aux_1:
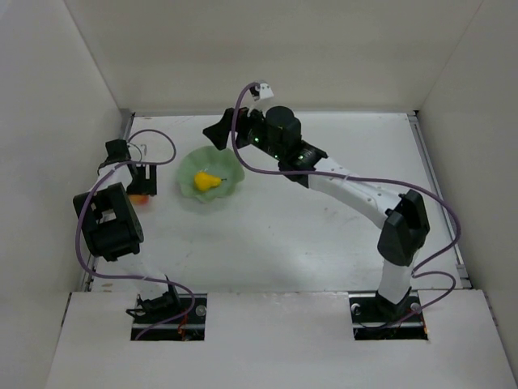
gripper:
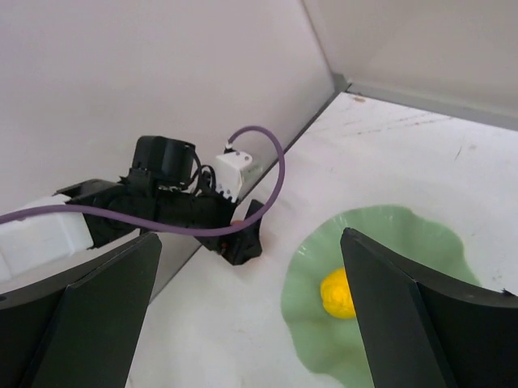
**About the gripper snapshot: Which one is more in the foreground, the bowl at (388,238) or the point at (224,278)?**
The bowl at (388,238).

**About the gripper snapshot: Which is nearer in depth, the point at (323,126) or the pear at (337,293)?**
The pear at (337,293).

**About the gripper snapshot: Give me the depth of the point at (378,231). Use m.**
About 0.434 m.

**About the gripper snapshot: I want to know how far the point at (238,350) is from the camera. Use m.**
About 0.476 m.

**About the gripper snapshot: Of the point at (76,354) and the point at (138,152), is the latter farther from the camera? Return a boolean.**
True

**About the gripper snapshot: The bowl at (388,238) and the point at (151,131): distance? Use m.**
About 0.428 m.

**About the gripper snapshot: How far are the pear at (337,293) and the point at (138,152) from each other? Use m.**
About 0.296 m.

